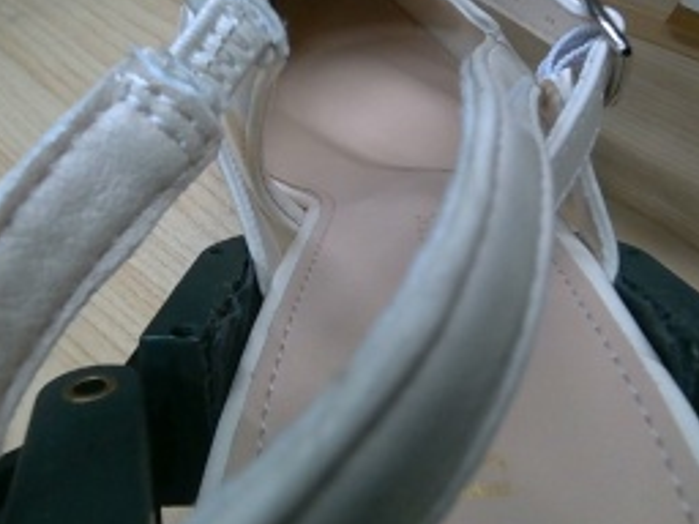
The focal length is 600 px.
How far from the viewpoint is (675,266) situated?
5.46 inches

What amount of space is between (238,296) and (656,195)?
11.9 cm

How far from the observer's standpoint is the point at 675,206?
149mm

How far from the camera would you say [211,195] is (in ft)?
0.562

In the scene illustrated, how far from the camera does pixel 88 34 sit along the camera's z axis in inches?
9.14

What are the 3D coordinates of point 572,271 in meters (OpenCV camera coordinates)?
(0.033, 0.001, 0.088)

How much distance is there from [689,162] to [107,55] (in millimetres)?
200

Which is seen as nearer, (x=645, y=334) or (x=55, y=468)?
(x=55, y=468)

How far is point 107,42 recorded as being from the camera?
22.7 cm

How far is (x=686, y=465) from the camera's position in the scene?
65 millimetres

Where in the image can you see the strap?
(61,255)

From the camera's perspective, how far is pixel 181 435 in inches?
2.82

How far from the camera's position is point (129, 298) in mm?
153

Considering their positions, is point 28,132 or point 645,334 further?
point 28,132

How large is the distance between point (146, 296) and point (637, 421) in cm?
12.0

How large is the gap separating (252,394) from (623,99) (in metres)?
0.151

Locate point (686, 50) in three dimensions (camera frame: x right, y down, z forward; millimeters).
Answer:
(107, -67, 182)

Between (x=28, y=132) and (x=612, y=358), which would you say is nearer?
(x=612, y=358)
